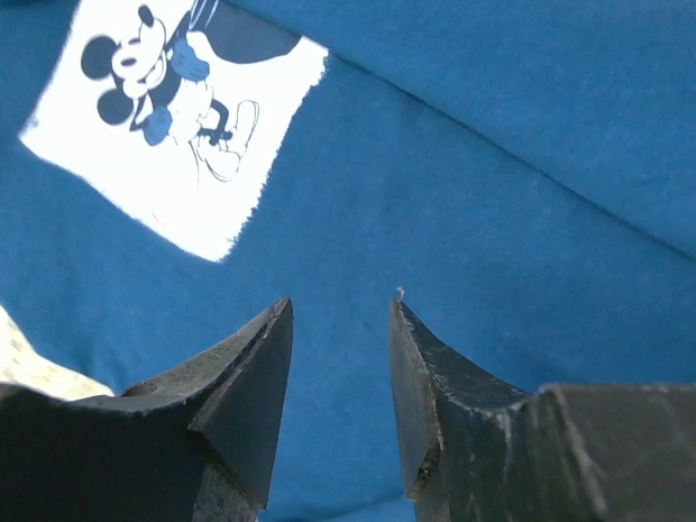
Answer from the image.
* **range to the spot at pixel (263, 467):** 4.2 inches
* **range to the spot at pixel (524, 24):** 7.6 inches
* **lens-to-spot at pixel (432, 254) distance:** 8.6 inches
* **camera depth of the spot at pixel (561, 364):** 7.9 inches
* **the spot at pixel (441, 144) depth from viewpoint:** 8.4 inches
